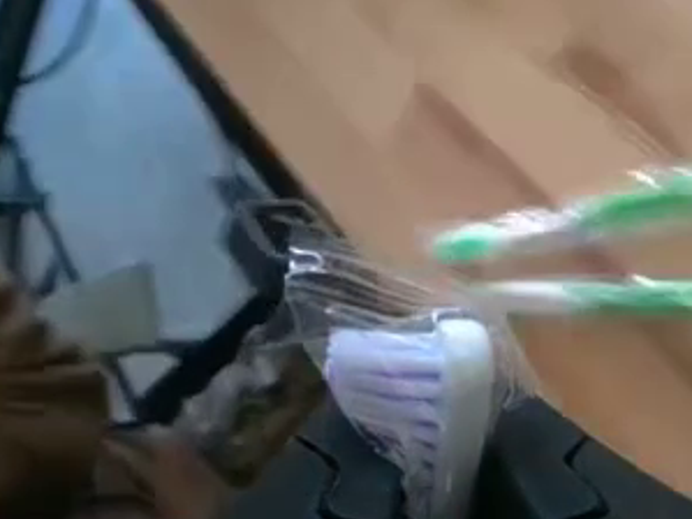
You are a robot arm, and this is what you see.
Question: What's the range from the camera to the point at <359, 31>?
Answer: 39.2 cm

Question: If I drew a straight line from the point at <540, 110> to the point at <359, 31>, how long would it be?
Answer: 12.0 cm

Question: Measured from the camera, is the point at <561, 17> farther than the point at <389, 251>?
Answer: nope

Question: Pick the farther one: the point at <24, 68> or the point at <540, 110>.
Answer: the point at <24, 68>

Question: Under 10 cm from the camera, the point at <399, 388>?
Answer: yep

